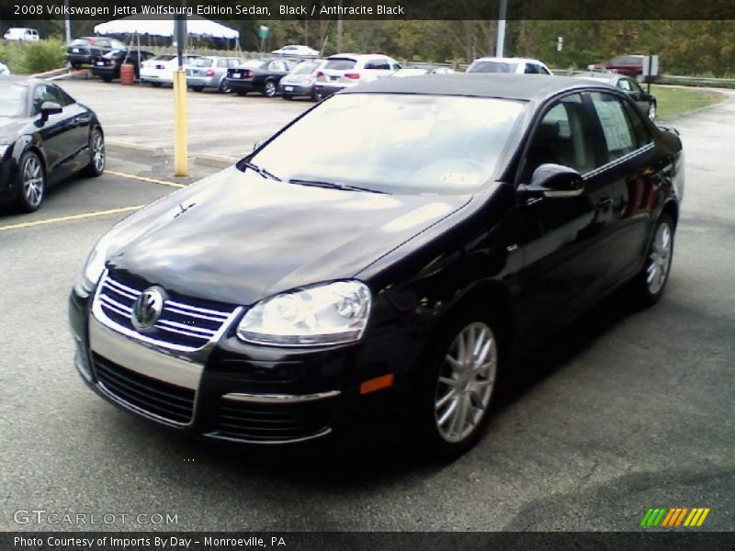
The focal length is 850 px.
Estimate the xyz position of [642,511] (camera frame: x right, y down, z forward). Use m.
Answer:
(1.10, 0.94, 3.38)

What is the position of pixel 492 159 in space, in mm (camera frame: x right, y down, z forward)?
(628, -582, 4246)

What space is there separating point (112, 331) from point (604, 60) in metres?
56.0

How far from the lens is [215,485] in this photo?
346 cm

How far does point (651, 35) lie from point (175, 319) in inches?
2367

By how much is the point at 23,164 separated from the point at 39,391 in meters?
5.23

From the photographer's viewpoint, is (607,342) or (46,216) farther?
(46,216)

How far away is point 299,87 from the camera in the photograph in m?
28.4

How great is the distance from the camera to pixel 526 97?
4.59 meters

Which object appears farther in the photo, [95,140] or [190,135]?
[190,135]

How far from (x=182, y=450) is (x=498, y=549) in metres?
1.46

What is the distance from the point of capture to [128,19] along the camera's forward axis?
124 ft

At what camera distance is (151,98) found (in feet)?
89.0

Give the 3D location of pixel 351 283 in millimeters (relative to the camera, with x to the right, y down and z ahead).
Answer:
(-62, 30, 3283)

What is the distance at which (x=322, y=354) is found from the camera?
3133 millimetres

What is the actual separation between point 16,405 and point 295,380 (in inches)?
71.4

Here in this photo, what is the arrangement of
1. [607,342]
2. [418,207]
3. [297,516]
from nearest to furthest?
[297,516] < [418,207] < [607,342]

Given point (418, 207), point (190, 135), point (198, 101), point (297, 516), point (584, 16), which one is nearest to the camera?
point (297, 516)

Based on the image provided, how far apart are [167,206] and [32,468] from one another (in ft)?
4.66

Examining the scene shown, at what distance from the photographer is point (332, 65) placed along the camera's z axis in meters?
28.1

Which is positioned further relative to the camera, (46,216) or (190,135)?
(190,135)

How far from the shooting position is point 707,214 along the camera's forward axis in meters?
9.94

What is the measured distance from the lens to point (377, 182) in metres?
4.28
